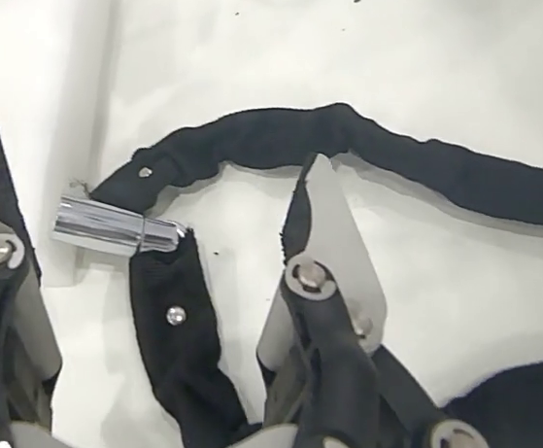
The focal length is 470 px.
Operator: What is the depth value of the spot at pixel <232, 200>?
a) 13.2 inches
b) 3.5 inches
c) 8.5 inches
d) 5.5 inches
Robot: c) 8.5 inches
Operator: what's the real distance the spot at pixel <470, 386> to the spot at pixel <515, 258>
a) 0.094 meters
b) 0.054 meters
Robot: b) 0.054 meters
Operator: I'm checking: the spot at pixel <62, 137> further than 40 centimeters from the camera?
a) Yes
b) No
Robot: b) No
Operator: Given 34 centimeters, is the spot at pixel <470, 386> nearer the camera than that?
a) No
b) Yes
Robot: b) Yes
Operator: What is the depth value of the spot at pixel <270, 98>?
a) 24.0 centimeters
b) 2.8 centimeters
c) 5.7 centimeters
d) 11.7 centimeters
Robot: a) 24.0 centimeters
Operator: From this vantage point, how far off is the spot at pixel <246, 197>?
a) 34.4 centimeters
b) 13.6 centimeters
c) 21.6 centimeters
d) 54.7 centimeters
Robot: c) 21.6 centimeters
